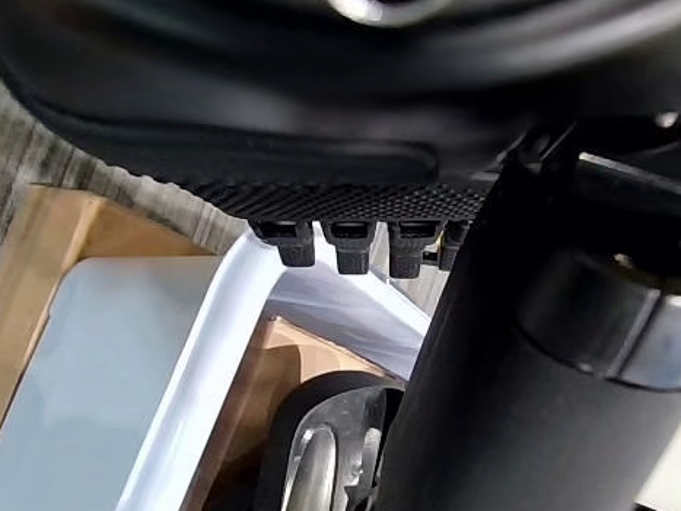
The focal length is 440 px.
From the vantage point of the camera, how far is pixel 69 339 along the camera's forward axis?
1.511 feet

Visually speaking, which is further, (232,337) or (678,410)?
(232,337)

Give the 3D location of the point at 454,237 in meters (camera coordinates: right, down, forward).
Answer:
(0.039, -0.006, 0.147)

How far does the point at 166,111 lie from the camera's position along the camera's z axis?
0.188 ft

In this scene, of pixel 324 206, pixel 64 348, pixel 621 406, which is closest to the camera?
pixel 621 406

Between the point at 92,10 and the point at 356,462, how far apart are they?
1.432 feet

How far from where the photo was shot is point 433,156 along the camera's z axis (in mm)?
57

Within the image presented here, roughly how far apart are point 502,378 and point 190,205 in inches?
27.73

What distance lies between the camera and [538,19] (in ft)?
0.145

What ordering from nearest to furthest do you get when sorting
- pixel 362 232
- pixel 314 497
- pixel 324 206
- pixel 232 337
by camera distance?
pixel 324 206, pixel 362 232, pixel 232 337, pixel 314 497

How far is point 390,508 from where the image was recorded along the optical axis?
7.4 cm

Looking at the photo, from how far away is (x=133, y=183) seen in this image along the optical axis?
65.6 centimetres

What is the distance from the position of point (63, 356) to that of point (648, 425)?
513 mm

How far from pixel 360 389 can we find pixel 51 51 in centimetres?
35.7

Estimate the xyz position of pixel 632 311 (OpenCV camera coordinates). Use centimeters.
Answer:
(3.4, 0.7, 4.8)

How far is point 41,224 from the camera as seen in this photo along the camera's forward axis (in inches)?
22.04

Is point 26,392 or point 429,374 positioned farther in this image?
point 26,392

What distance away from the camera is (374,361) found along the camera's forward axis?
499mm

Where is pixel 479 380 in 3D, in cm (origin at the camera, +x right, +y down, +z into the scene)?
(2.0, 1.8, 5.9)

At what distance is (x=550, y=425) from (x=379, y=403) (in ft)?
1.293

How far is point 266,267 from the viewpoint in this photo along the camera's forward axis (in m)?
0.290

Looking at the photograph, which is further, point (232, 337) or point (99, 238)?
point (99, 238)
